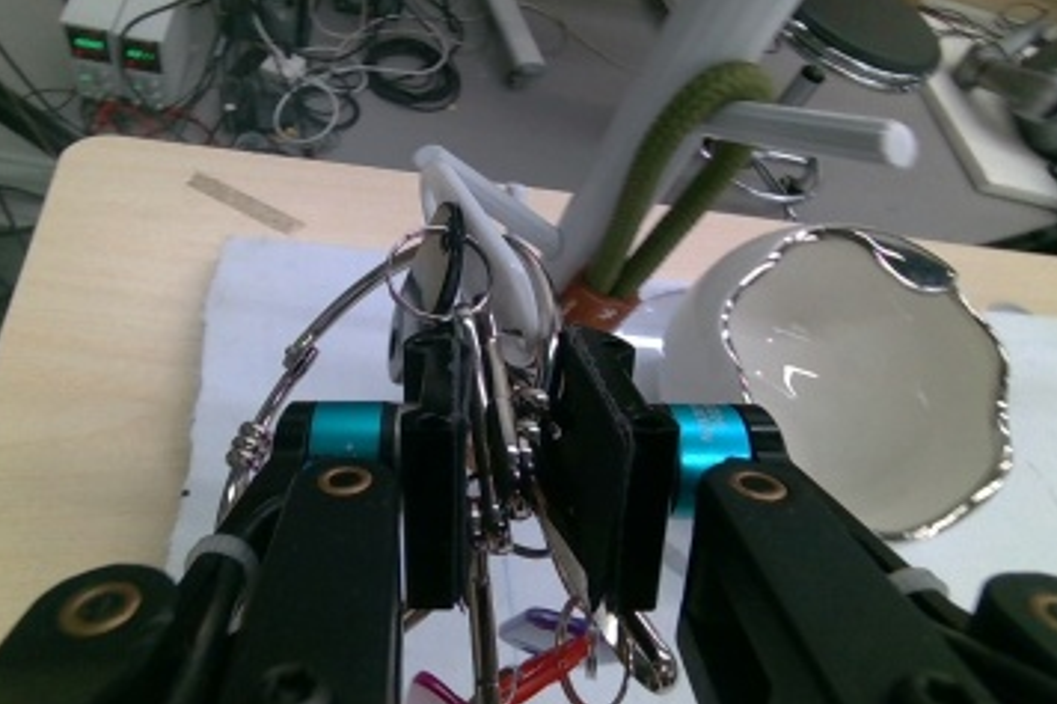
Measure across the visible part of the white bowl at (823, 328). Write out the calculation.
True size ≈ 13.4 cm
Edges: (711, 271), (1008, 458)
Size in pixels = √((1008 − 711)² + (458 − 271)²) = 351 px
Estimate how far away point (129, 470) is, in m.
0.273
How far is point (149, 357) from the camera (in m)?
0.301
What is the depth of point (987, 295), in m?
0.461
